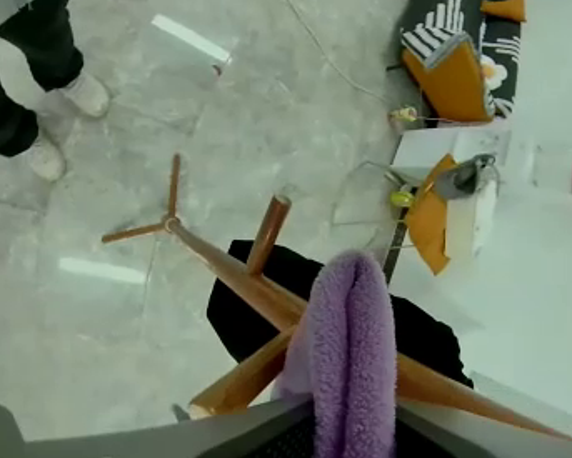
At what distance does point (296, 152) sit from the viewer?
1.170 m

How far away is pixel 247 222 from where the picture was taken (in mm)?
1098

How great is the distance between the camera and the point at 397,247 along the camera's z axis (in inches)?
62.53

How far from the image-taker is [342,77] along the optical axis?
4.024ft

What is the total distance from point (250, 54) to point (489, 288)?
161.5 centimetres

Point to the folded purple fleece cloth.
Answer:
(351, 340)

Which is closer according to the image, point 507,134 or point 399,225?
point 507,134

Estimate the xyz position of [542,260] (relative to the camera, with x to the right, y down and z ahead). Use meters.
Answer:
(1.278, 0.111, 0.847)

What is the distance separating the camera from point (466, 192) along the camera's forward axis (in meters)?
0.847

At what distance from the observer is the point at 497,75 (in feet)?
3.915

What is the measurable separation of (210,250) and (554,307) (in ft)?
4.808

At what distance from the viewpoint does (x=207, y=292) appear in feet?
3.392

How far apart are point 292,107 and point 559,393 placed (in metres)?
1.878

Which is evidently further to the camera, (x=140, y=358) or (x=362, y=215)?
(x=362, y=215)

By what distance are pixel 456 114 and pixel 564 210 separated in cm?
92.9

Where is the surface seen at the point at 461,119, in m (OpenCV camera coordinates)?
(1.122, -0.803, 1.401)

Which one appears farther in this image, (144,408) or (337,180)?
(337,180)

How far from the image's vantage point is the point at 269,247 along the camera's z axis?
0.233m
